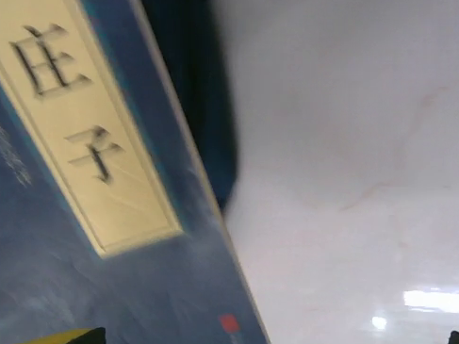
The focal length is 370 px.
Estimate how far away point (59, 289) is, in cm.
13.1
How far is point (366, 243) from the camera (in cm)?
22.0
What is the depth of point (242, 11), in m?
0.245
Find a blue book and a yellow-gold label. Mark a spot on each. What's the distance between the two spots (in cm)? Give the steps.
Blue book: at (97, 228), depth: about 12.4 cm
Yellow-gold label: at (34, 35), depth: about 10.3 cm
Difference in the image plane: about 5.6 cm
Depth difference = 12.4 - 10.3 = 2.1 cm
Distance = sqrt(difference in the image plane^2 + depth difference^2) = sqrt(5.6^2 + 2.1^2) = 6.0 cm
